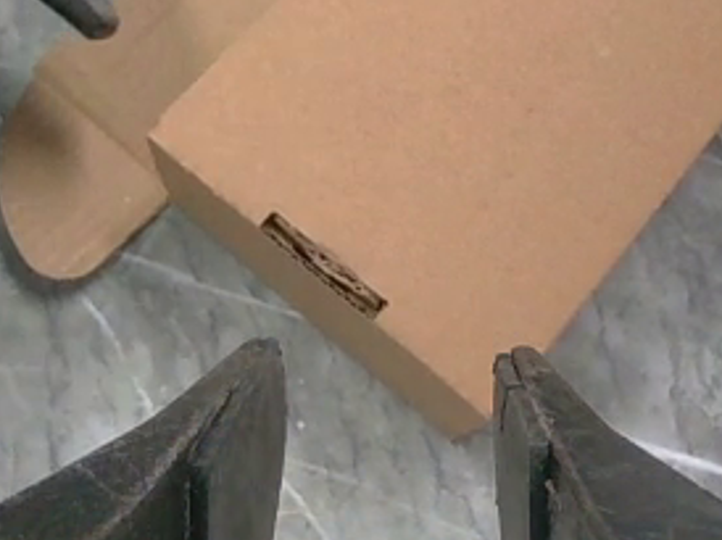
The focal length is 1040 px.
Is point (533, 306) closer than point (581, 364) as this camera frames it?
Yes

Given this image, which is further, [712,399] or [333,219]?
[712,399]

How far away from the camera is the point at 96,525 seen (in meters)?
0.083

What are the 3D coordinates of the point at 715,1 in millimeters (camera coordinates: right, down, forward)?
(80, -61, 227)

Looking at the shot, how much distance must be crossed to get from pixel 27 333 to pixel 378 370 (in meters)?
0.085

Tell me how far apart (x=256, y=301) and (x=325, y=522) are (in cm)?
5.6

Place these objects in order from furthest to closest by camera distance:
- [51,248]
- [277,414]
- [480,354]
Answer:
[51,248] > [480,354] > [277,414]

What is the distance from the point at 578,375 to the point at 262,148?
10.2 centimetres

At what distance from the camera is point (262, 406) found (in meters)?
0.133

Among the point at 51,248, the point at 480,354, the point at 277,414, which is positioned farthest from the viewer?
the point at 51,248

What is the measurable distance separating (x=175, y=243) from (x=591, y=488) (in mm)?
188

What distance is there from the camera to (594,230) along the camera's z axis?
0.701ft

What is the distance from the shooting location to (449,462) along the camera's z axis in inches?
9.95

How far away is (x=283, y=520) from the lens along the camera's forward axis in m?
0.248

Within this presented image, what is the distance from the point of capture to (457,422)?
0.225m

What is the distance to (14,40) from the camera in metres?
0.273

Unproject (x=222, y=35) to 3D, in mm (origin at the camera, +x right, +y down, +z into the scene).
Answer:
(-36, -62, 274)

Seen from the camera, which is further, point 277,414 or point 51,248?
point 51,248

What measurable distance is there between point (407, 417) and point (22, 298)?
0.098 m

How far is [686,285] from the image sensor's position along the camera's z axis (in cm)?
26.6

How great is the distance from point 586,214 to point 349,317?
0.054 metres

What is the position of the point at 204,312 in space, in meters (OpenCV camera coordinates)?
(-0.038, 0.010, 0.259)

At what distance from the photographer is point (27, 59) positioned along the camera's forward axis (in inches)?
10.71
